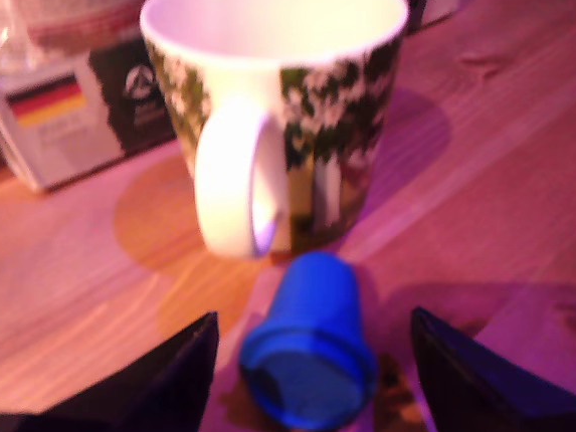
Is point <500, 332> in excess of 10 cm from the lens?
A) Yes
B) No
A
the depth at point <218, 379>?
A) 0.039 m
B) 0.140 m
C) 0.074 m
B
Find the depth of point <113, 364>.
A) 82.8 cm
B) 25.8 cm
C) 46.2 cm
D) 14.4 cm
D
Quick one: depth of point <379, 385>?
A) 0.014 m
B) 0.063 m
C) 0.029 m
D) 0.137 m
D
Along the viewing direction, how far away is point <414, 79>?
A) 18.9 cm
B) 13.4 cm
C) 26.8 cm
C
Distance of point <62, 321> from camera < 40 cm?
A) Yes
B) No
A
